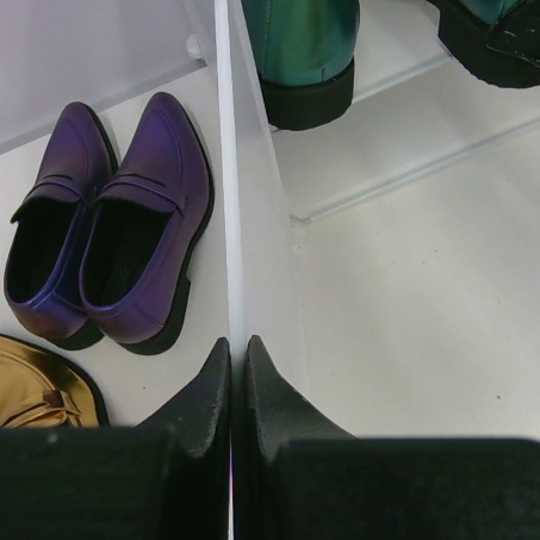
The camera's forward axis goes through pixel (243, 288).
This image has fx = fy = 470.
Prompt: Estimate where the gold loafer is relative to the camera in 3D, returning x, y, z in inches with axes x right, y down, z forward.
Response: -8.1, 3.7, 17.3

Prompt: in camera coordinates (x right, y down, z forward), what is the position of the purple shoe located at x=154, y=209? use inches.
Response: -3.3, -2.9, 17.3

